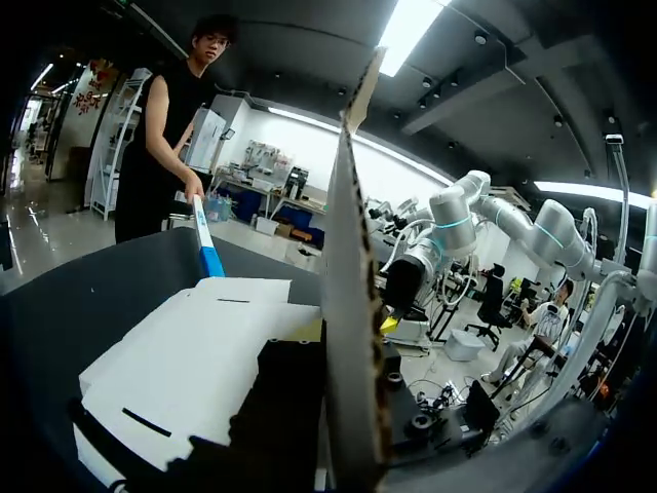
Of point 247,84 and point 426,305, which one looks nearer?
point 426,305

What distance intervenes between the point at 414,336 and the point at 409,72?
138.68 inches

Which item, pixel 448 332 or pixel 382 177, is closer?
pixel 448 332

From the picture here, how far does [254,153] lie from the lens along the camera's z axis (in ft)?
14.918

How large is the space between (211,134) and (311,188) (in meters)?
2.460

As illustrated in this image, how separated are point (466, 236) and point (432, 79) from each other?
3254mm

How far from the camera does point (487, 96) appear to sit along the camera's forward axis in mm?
1642

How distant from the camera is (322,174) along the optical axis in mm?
4688

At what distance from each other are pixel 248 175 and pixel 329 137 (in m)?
2.028

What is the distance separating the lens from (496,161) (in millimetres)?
3655

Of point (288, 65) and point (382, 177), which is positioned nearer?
point (288, 65)

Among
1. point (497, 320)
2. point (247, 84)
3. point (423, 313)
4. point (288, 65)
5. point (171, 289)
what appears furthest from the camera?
point (247, 84)

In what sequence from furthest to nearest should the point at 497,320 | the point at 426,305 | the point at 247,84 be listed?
the point at 247,84 → the point at 497,320 → the point at 426,305

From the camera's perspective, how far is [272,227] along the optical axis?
3.967m

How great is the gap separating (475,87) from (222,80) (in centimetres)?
484.8

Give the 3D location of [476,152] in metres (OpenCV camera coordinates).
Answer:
(3.367, -2.033, 3.844)

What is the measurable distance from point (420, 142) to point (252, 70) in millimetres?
4256

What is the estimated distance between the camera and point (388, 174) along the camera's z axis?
15.501 ft

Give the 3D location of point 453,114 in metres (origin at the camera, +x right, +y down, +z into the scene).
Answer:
(2.224, -2.288, 2.966)

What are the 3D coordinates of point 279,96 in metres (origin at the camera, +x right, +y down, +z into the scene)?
(-1.114, -3.205, 3.928)

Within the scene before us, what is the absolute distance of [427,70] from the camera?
2141 mm

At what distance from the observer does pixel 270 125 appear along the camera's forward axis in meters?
4.496

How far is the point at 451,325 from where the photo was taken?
2.781 m
